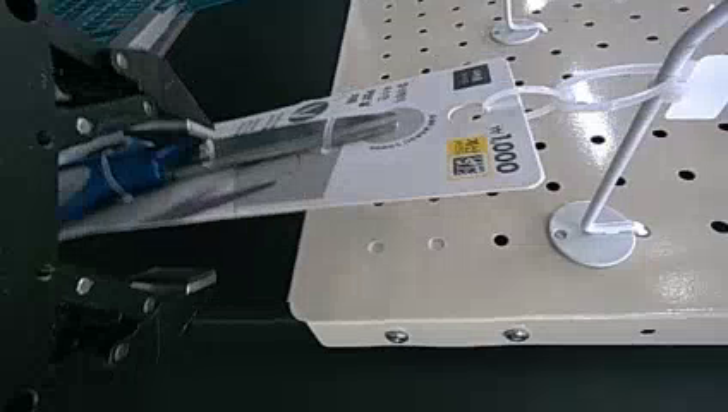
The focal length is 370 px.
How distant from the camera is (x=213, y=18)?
17.63 inches

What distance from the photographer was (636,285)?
145 mm

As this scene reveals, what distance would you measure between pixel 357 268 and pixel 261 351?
7.0 cm

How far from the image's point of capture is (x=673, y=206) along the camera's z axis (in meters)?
0.16

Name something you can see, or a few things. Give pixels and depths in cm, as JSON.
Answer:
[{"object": "hook", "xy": [622, 162], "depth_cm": 12.3}, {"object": "scissors", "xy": [258, 158], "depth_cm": 12.1}]

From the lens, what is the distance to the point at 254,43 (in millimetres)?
380

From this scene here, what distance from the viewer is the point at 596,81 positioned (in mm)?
222

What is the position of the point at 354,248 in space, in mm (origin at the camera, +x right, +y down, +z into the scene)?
(-7, 21, 182)

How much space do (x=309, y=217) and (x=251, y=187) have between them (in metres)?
0.09

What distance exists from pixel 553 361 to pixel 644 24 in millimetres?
231

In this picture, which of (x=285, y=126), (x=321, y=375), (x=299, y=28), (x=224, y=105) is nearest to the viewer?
(x=285, y=126)

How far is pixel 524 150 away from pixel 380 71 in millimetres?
208

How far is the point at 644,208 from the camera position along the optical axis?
16.4 centimetres

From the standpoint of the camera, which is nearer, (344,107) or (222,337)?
(344,107)

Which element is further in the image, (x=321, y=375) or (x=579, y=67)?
(x=579, y=67)

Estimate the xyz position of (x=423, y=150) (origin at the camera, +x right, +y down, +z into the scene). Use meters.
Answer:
(0.014, -0.014, 0.100)

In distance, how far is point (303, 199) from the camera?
0.316 ft

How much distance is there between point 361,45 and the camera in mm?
307
